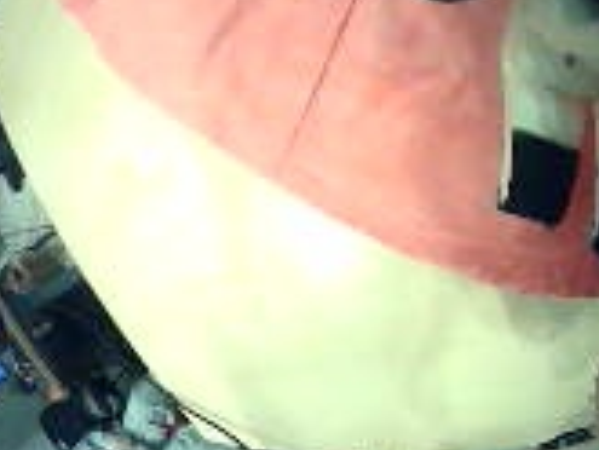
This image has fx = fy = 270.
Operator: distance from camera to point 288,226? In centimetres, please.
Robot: The depth is 17.5 centimetres.
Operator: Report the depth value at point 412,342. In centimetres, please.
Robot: Close to 17.1 centimetres.
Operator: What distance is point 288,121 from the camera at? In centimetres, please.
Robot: Close to 13.7 centimetres.
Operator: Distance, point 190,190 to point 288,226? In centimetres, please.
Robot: I get 7.8 centimetres.
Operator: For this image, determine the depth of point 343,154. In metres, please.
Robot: It's roughly 0.131 metres from the lens.
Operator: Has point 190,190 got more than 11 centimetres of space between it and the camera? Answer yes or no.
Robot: Yes.
